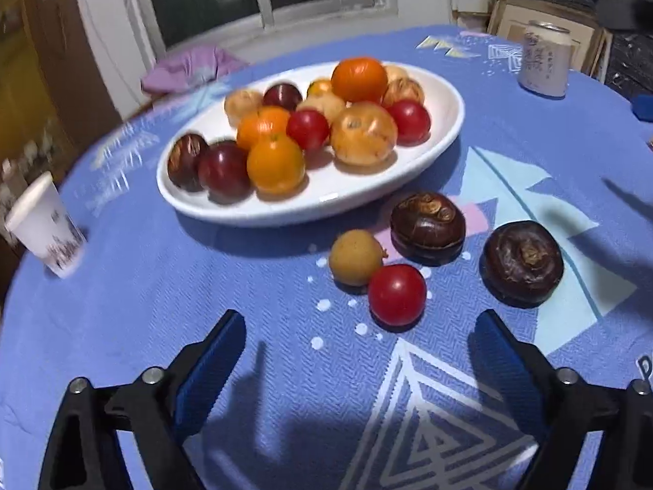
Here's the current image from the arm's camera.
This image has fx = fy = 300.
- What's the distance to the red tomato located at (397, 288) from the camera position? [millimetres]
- about 123 mm
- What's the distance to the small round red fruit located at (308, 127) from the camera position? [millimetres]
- about 186 mm
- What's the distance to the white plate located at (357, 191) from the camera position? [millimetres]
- about 143 mm
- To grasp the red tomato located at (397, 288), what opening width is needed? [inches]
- about 1.0 in
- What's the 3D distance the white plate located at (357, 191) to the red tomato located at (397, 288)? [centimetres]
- about 5.0 cm
